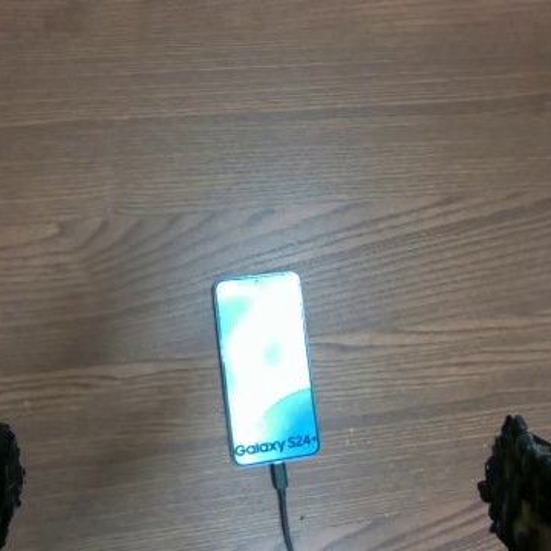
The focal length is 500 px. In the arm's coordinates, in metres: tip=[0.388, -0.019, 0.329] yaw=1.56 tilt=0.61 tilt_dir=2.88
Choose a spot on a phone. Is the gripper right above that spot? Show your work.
Phone: at (264, 345)
Where the gripper would land: (192, 368)
Error right in the image: about 0.060 m
Error up in the image: about 0.020 m
Image right, in the arm's axes = (cos(yaw), sin(yaw)) = (cos(1.56), sin(1.56)) = (0.011, 1.000)
Image up, in the arm's axes = (-sin(yaw), cos(yaw)) = (-1.000, 0.011)
Move = error right * image right + error up * image up = 0.060 * (0.011, 1.000) + 0.020 * (-1.000, 0.011) = (-0.019, 0.060) m
Target = tip + move = (0.388, -0.019) + (-0.019, 0.060) = (0.369, 0.041) m
Distance to move = sqrt((-0.019)^2 + 0.060^2) = 0.063 m
Lined up (within 0.02 m)? 0.063 >= 0.02, so no
